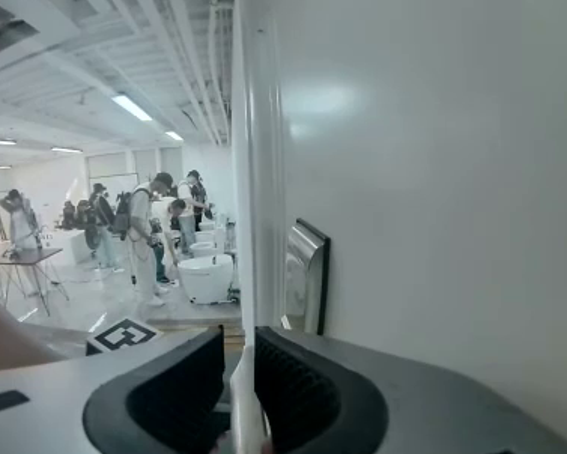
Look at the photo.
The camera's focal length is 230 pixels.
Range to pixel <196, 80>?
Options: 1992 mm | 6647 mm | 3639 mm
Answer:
1992 mm
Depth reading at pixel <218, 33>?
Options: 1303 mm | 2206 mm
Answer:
1303 mm
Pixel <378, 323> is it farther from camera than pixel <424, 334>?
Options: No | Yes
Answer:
Yes
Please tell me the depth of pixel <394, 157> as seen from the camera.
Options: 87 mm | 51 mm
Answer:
87 mm
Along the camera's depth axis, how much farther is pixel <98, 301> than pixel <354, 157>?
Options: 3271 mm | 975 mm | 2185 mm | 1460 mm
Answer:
2185 mm
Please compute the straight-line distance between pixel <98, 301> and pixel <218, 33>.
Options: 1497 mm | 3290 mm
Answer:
3290 mm
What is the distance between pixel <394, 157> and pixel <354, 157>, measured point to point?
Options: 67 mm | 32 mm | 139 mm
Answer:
32 mm
